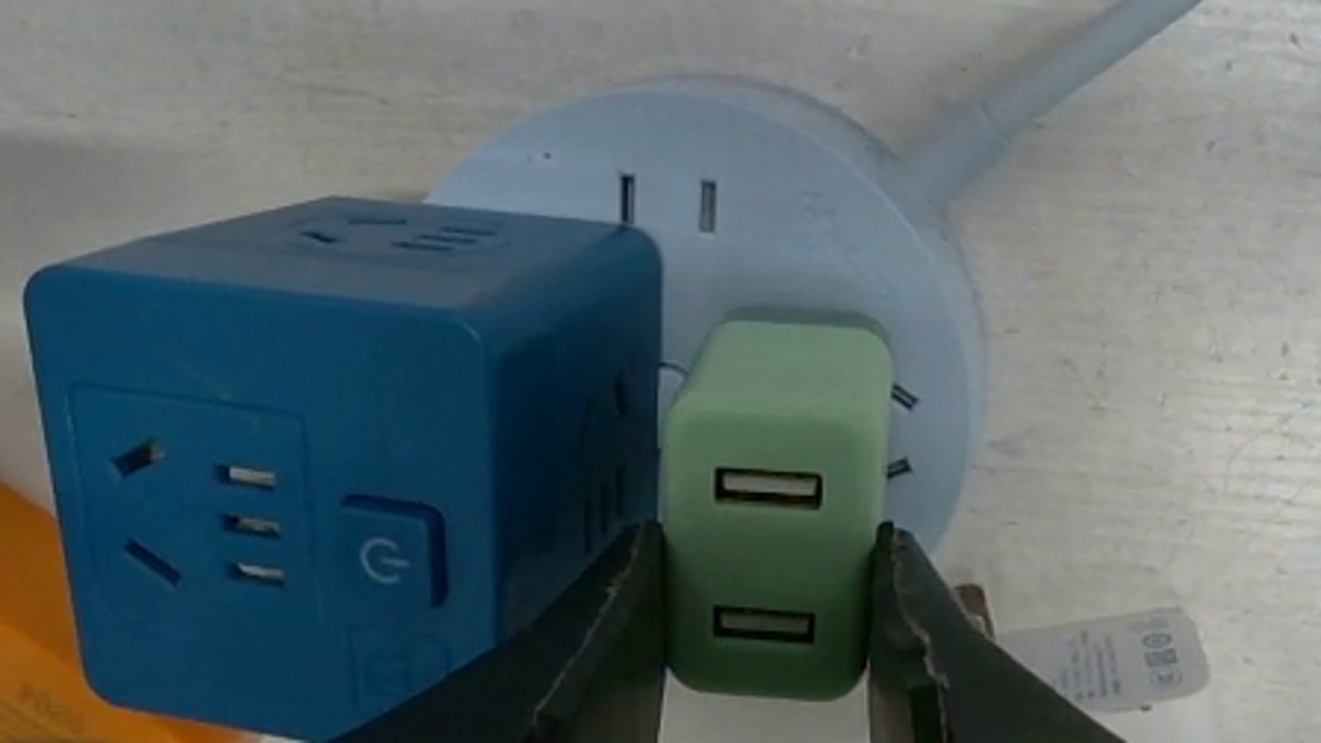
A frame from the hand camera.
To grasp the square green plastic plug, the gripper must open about 1.0 inches.
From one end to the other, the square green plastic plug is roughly 2.0 inches.
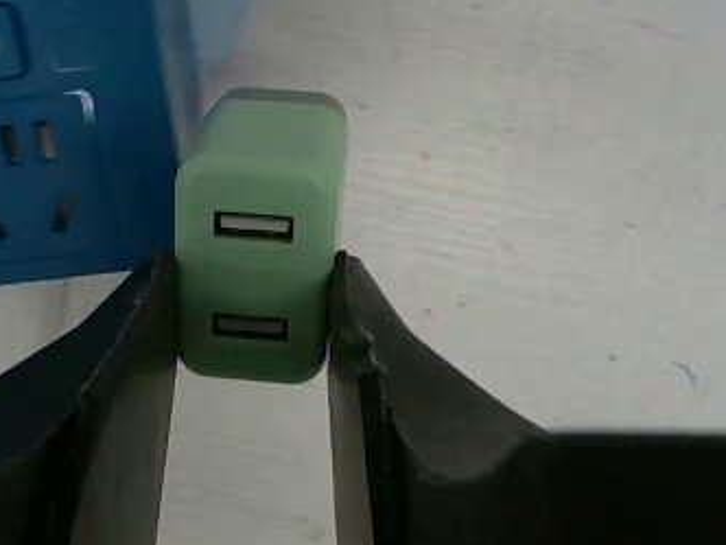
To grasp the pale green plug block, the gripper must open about 1.0 inches.
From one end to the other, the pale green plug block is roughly 2.0 inches.
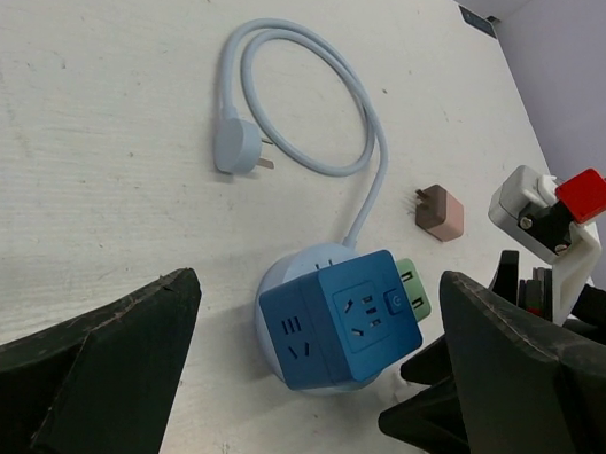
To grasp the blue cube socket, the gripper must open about 3.1 inches.
